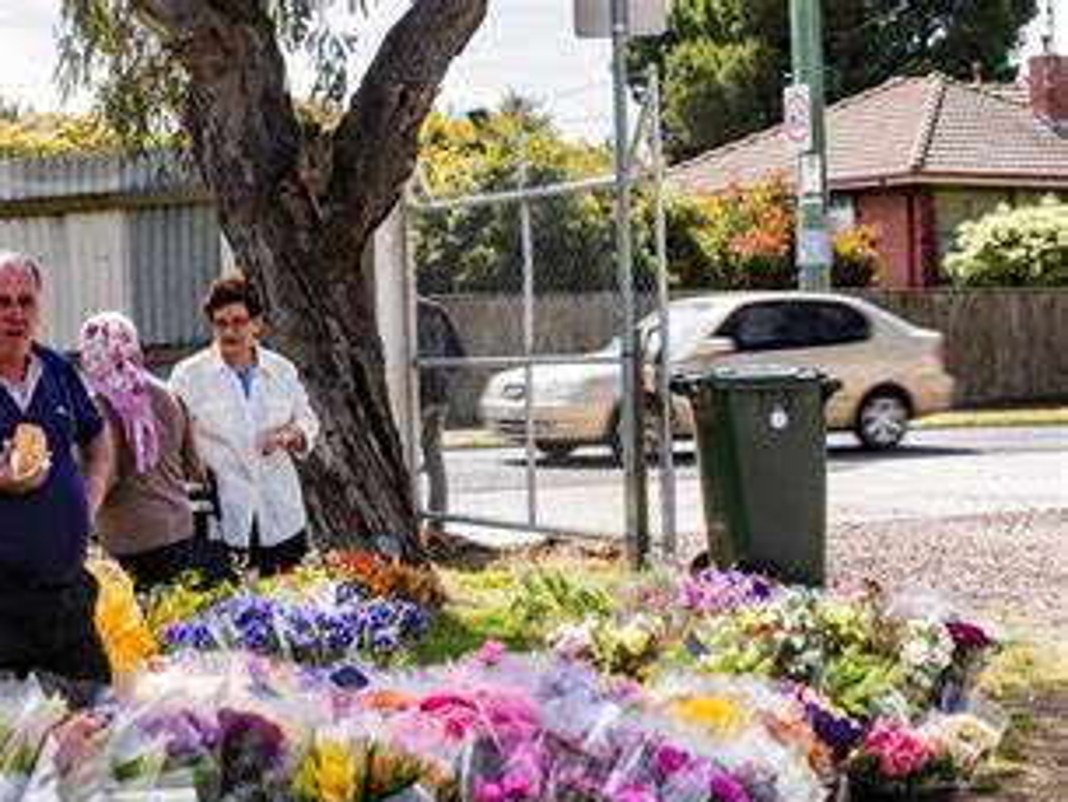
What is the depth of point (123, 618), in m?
8.094
